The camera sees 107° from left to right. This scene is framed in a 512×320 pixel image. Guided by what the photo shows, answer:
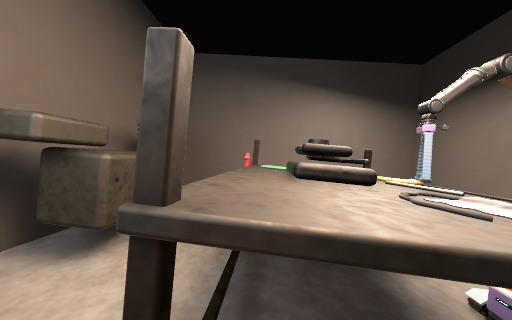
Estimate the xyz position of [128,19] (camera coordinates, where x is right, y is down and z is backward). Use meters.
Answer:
(-1.601, -1.765, -2.380)

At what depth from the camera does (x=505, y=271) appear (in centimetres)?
24.9

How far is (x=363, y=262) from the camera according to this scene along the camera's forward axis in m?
0.265

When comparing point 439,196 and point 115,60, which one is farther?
point 115,60

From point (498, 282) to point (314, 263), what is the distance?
5.404 ft

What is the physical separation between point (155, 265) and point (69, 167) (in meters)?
1.486

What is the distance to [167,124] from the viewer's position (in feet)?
0.995

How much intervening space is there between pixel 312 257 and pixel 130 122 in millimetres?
2992

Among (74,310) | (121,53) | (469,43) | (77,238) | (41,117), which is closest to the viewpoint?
(74,310)

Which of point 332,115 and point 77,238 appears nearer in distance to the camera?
point 77,238

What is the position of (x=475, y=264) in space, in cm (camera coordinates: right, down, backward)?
(29.2, 13.9, -25.2)

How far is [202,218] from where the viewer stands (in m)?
0.286

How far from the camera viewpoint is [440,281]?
63.15 inches

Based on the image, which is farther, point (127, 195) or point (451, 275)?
point (127, 195)

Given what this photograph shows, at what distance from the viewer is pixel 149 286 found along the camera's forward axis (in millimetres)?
308

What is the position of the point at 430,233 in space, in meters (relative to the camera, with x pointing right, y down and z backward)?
(0.279, 0.118, -0.303)

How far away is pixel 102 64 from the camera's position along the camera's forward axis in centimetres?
209.4

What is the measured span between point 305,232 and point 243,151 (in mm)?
3487

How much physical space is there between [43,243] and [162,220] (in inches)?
86.11

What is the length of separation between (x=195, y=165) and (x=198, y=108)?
1.147 m

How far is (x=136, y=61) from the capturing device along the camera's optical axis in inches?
101.54

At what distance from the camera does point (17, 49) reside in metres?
1.413

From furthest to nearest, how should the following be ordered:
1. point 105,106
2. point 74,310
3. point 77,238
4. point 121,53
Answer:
point 121,53 > point 105,106 > point 77,238 > point 74,310
